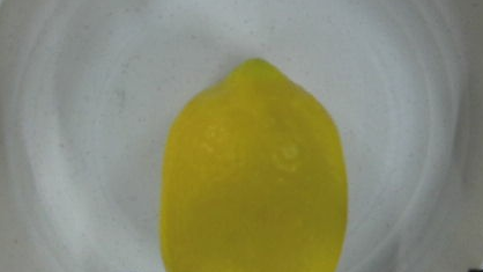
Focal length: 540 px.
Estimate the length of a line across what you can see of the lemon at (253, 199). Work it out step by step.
Physical size ≈ 5.7 cm
Opposite edges: (161, 199), (346, 199)
Size in the image = 346 - 161 = 185 px
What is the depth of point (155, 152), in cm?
20.1
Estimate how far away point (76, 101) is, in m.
0.192
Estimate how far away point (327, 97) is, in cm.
20.5
